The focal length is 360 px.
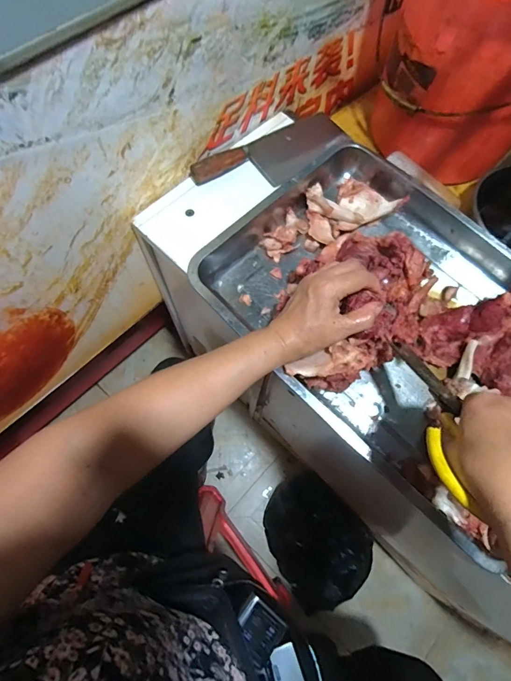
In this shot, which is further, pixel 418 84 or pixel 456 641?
pixel 456 641

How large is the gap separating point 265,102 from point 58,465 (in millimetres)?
644

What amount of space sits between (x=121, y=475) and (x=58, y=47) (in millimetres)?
408

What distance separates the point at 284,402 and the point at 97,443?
865 millimetres

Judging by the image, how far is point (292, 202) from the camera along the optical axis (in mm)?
539

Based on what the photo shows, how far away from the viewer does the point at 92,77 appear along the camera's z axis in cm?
39.0

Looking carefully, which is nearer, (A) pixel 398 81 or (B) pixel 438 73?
(B) pixel 438 73

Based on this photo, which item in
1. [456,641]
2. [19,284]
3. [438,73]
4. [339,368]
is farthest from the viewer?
[456,641]

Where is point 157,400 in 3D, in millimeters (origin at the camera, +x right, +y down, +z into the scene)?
(-86, 52, 315)

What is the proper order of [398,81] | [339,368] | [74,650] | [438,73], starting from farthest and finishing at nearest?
1. [398,81]
2. [438,73]
3. [339,368]
4. [74,650]

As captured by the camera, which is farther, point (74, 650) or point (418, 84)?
point (418, 84)

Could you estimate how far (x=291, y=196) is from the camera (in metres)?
0.535

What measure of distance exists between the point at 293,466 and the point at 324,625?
0.421 m

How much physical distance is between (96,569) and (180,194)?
0.529 m

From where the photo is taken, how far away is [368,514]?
1055mm

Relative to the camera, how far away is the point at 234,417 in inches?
43.75

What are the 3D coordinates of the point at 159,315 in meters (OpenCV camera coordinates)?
(-0.297, -0.075, 1.109)

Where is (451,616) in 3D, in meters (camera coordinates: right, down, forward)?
(0.522, 0.735, 0.961)

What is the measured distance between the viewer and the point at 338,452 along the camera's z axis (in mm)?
1100

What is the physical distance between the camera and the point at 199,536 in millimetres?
557

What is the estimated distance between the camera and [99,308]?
67.7cm

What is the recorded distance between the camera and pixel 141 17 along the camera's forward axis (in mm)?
387

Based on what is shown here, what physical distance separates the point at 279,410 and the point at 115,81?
0.903 metres
